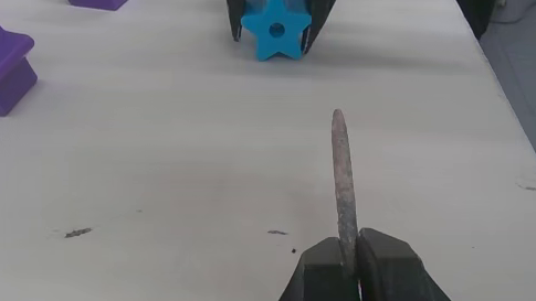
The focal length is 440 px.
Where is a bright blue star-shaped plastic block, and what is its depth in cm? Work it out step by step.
Location: (275, 17)
Opposite edges: (245, 12), (305, 28)
Apparent size = sqrt((305 - 245)^2 + (28 - 12)^2) = 62 px
True size: about 2.9 cm
Depth = focal length * true size / apparent size = 440 * 2.9 / 62 = 20.6 cm
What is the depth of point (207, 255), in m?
0.14
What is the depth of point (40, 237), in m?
0.14
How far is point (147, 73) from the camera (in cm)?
20.7
